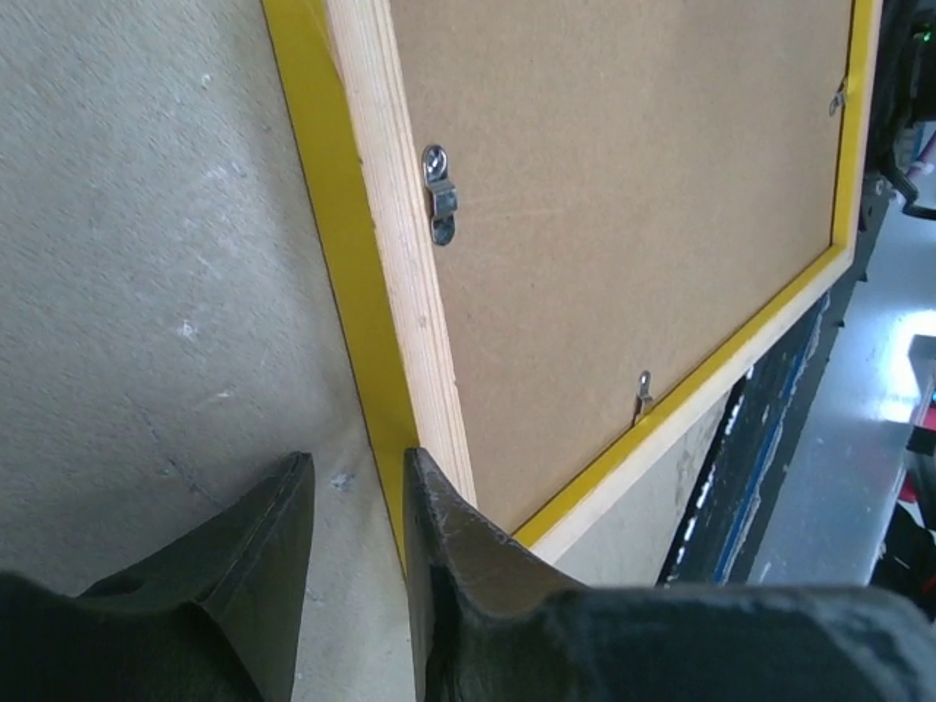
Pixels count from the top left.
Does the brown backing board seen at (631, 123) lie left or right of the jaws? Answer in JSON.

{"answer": "right"}

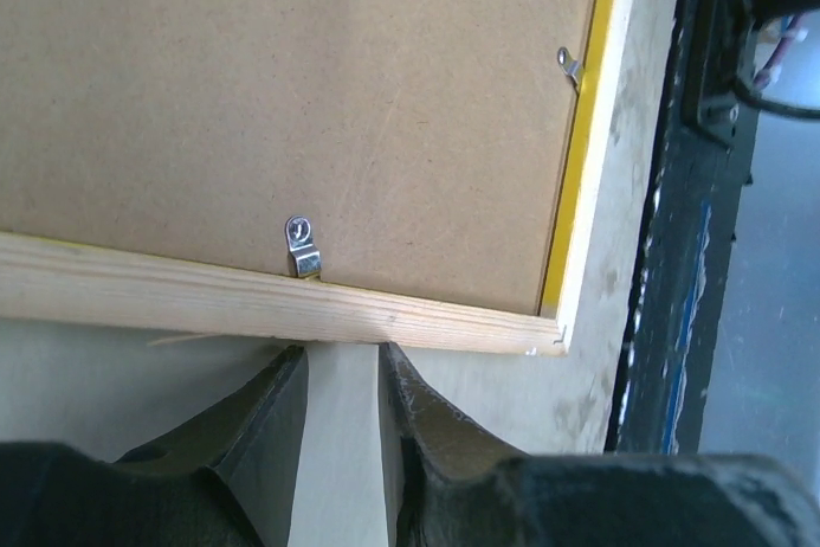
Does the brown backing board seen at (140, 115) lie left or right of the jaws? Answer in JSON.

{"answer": "left"}

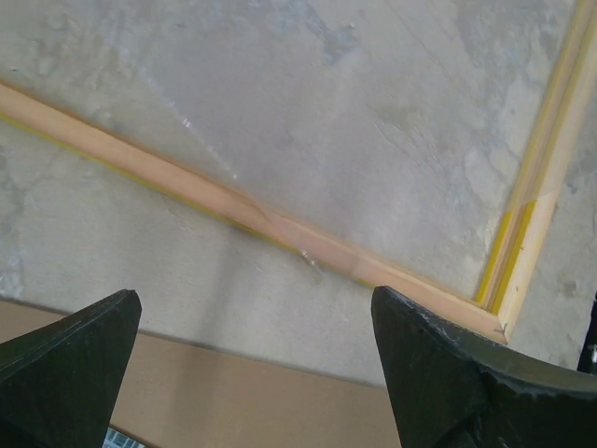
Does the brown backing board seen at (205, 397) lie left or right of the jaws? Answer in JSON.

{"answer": "left"}

